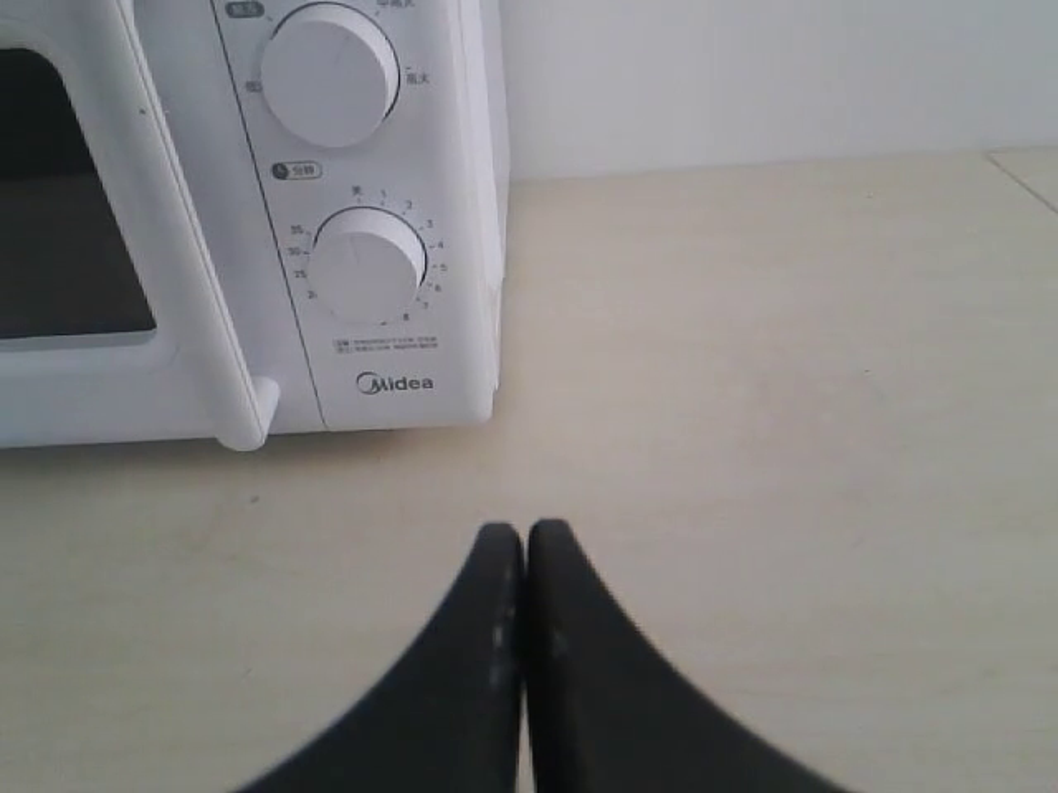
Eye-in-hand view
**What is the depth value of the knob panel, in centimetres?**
32.1

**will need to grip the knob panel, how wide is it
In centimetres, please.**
4.6

